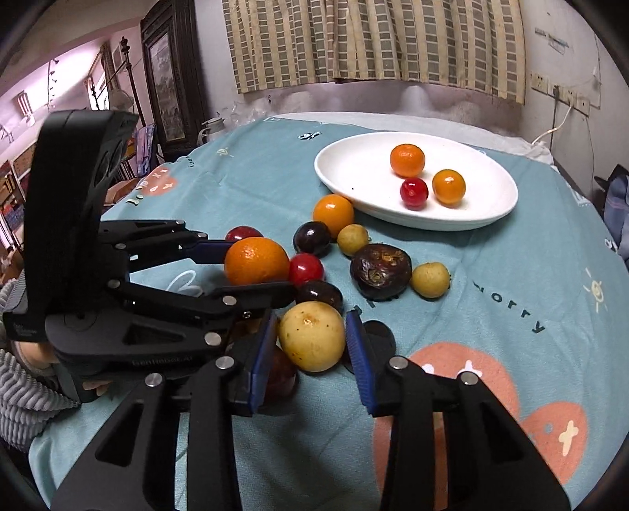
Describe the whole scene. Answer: A black gripper reaches over a surface covered with a blue-green cloth, where a pile of mixed round fruits and vegetables lies. Behind the pile is a dish with a few more of them. A patterned curtain hangs on the wall at the back, and part of a room is visible on the left.
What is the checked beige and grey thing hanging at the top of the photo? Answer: It is a curtain.
camera to the yellow fruit at (312, 340) distance pls
Roughly is fine. Answer: 4 in
Which is further off, the point at (445, 187) or the point at (305, 147)? Answer: the point at (305, 147)
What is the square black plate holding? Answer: The plate is oval and white; it holds three small round fruits or vegetables.
